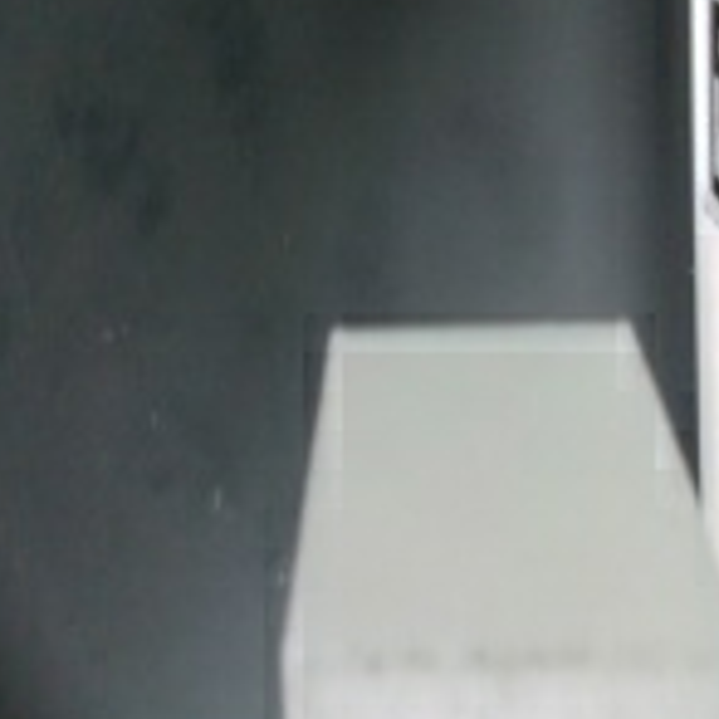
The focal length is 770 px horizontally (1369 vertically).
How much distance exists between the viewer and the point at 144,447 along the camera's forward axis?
15.6cm

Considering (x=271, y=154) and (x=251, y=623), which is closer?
(x=271, y=154)

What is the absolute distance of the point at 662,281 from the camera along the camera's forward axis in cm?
14.6

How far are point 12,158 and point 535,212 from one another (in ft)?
0.312

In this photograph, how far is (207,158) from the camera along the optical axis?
0.144 meters

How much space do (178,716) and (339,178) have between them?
0.249ft

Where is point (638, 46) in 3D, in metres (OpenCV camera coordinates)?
(0.050, -0.032, 0.137)

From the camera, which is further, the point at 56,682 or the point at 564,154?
the point at 56,682

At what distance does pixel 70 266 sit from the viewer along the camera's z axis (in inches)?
5.86

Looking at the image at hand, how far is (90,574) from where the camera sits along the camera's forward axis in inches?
6.40

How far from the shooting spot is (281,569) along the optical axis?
0.161 m

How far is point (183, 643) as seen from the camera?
0.166m

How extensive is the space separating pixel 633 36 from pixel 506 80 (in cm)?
2.3

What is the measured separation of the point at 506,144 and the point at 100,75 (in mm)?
73

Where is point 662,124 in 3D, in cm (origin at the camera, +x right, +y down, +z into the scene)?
(5.6, -2.5, 13.9)

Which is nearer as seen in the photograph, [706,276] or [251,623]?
[706,276]

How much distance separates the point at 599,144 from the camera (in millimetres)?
141

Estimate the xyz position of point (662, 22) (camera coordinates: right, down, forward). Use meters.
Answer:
(0.054, -0.034, 0.136)

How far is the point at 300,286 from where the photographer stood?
0.148 meters

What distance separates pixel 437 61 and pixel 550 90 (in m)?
0.021

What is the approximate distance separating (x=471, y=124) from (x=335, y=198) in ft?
0.087
